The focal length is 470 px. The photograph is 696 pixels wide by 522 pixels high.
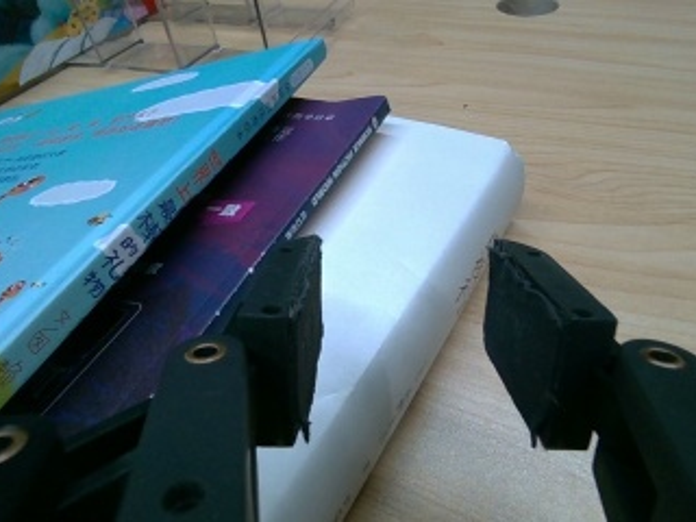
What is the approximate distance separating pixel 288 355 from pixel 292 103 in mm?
162

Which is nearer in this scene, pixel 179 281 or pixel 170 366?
pixel 170 366

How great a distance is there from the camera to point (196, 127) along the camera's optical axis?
16.6cm

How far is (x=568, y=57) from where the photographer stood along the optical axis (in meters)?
0.314

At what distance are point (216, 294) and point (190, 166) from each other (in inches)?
1.63

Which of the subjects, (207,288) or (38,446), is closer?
(38,446)

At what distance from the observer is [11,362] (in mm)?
101

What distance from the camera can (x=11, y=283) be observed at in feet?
0.390

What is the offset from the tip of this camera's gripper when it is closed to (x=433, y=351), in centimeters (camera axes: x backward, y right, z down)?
(-3.9, 1.4, 2.3)

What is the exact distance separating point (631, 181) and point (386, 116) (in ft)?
0.408

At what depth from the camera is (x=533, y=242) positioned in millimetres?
199

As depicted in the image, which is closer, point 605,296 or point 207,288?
point 207,288

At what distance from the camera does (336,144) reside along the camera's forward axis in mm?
176

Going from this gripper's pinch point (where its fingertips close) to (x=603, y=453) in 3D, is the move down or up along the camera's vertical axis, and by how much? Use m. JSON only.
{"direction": "down", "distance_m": 0.023}

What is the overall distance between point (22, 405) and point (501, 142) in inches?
6.83

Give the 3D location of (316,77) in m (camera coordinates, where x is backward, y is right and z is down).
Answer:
(-0.334, -0.022, -0.130)

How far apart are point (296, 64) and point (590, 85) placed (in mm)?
196

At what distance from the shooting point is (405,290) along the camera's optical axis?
0.142 meters

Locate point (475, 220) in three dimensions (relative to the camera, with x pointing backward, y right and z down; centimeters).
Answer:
(-16.4, 4.5, -1.4)

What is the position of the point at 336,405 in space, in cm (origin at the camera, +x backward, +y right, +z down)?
(-12.0, -0.3, 3.6)

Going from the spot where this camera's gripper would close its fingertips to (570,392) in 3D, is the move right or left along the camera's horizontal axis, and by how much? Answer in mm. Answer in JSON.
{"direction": "right", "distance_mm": 22}

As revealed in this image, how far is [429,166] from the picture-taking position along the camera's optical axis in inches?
7.08

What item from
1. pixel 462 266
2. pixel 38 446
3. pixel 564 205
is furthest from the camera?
pixel 564 205

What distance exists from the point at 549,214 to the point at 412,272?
3.88 inches

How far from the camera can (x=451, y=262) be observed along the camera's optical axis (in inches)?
6.02

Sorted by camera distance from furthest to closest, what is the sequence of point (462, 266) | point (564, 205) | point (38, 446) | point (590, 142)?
point (590, 142), point (564, 205), point (462, 266), point (38, 446)

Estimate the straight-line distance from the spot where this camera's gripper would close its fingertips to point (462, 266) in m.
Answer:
0.052
